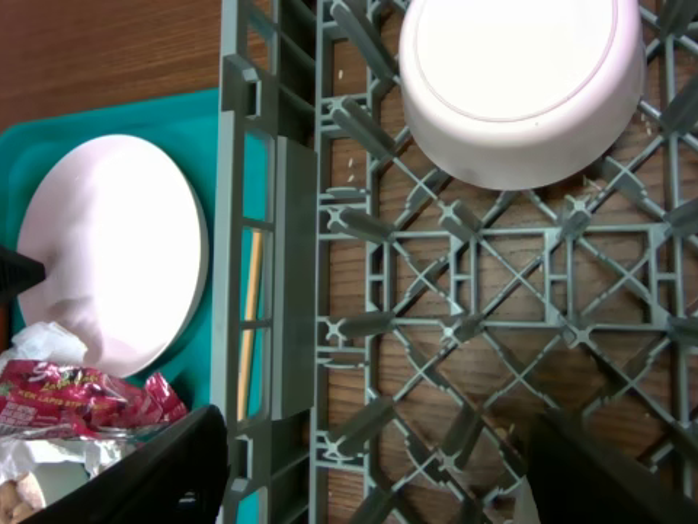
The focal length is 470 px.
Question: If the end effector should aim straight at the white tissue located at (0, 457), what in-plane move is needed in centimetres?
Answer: left: 25.4 cm, down: 18.0 cm

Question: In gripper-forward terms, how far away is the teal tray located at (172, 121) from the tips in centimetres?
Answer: 30.6 cm

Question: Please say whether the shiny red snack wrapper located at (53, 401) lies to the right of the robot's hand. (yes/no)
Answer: no

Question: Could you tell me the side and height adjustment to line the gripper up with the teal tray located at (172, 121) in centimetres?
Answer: left: 16.2 cm, up: 1.7 cm

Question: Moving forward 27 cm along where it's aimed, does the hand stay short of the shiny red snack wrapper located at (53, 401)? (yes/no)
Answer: no

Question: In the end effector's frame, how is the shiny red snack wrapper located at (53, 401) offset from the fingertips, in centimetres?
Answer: left: 22.7 cm, down: 15.4 cm, forward: 18.2 cm

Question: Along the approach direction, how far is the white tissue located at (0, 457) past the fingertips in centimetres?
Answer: 15.7 cm

